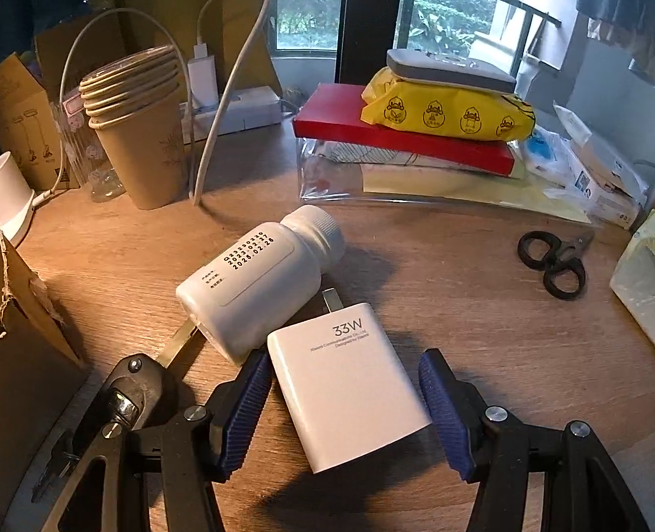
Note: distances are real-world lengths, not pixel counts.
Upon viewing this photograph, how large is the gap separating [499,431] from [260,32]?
177 millimetres

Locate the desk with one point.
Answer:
(448,297)

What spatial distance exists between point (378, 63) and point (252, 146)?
21.8 cm

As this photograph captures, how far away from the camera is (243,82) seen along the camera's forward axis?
29.6cm

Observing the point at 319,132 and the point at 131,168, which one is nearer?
the point at 131,168

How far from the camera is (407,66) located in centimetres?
16.7

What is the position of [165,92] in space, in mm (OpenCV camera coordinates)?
(-104, -110, 150)

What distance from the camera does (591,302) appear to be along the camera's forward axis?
5.84 inches

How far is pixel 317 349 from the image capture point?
0.356 ft

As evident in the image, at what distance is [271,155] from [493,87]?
0.190 m

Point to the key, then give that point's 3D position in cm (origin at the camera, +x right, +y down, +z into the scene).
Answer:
(142, 385), at (-8.0, 5.0, 10.5)

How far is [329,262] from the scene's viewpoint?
0.450 feet

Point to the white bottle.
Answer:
[256,282]

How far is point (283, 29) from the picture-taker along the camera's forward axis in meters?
1.662

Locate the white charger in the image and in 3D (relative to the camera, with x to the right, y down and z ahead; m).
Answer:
[350, 385], at (0.008, 0.041, 0.099)

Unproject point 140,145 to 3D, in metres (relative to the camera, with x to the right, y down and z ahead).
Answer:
(-0.124, -0.079, 0.161)

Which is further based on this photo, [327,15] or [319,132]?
[327,15]

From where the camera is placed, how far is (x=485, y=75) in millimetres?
164

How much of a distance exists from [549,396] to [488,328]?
0.052 metres

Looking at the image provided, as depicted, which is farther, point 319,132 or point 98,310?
point 319,132

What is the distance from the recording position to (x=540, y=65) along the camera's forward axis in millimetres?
1172
